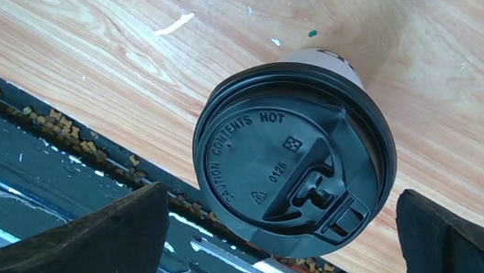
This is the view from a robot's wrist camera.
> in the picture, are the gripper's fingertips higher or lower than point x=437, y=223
higher
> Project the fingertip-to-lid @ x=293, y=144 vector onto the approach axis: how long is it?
0.018 metres
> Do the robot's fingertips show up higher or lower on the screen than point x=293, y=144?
lower
